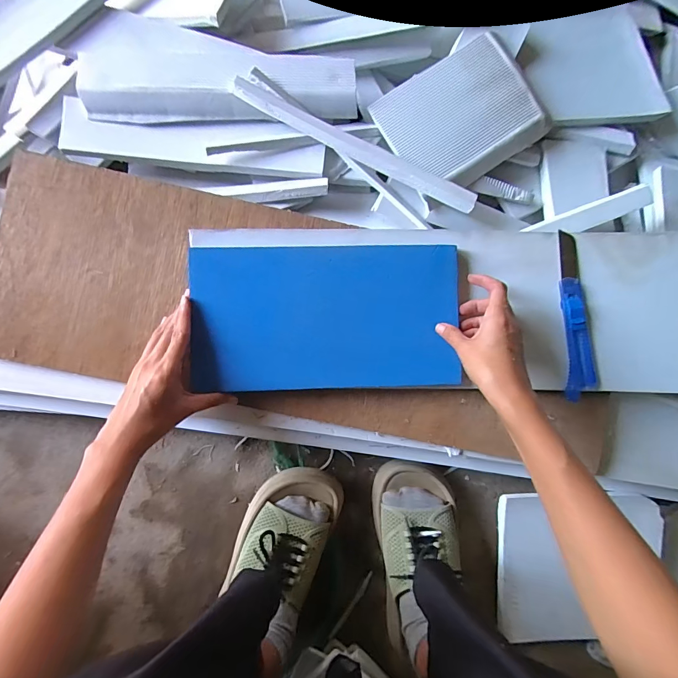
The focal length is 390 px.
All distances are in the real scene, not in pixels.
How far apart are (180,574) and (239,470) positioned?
0.147 metres

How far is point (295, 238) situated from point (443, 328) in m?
0.188

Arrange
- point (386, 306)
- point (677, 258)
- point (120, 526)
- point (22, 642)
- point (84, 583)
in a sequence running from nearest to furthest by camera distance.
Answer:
point (22, 642), point (84, 583), point (386, 306), point (120, 526), point (677, 258)

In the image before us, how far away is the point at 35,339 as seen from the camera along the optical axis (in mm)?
418

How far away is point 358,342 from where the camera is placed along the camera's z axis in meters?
0.430

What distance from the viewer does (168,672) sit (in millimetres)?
209

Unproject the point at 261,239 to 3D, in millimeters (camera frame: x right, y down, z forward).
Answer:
(-84, -108, 421)

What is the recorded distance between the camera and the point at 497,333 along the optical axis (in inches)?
13.97

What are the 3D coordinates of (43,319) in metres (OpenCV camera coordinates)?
(-0.317, -0.021, 0.418)

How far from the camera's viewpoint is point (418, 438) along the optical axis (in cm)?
44.5

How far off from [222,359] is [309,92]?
1.003ft

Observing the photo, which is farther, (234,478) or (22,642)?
(234,478)

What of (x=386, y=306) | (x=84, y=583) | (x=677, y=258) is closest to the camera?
(x=84, y=583)

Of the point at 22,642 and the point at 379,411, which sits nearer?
the point at 22,642

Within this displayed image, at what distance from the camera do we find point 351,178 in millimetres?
448

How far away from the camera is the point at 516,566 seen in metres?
0.485

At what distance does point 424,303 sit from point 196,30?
383 millimetres

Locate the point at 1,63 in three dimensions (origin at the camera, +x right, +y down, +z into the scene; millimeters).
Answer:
(-358, -292, 413)

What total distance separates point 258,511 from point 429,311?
0.316 m

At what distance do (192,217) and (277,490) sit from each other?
13.23 inches

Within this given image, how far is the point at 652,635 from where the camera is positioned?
241 millimetres

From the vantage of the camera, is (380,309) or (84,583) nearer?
(84,583)

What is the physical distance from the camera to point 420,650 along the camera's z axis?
1.322 feet
